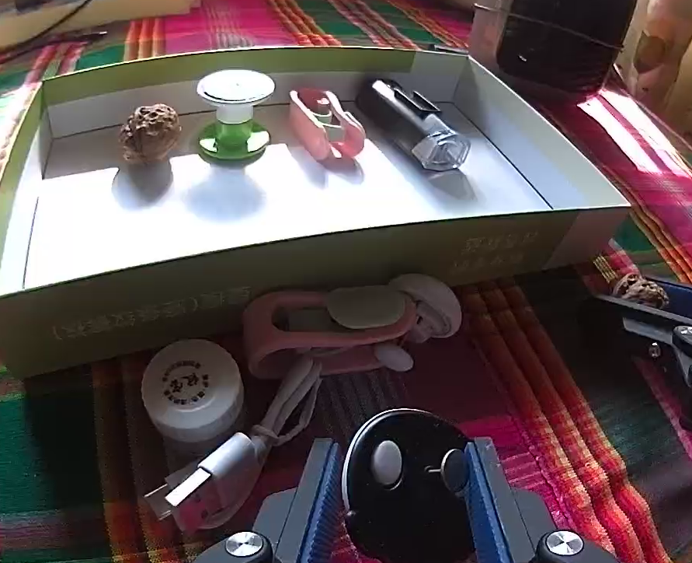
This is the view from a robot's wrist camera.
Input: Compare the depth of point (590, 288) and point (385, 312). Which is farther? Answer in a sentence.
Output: Point (590, 288) is further.
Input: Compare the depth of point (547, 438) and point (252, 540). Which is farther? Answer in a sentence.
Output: Point (547, 438) is further.
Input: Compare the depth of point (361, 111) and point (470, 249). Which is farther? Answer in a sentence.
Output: Point (361, 111) is further.
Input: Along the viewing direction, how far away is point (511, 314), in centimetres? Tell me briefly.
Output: Close to 17.3 centimetres.
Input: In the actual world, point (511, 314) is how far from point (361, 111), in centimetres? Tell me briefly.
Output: About 14.5 centimetres.
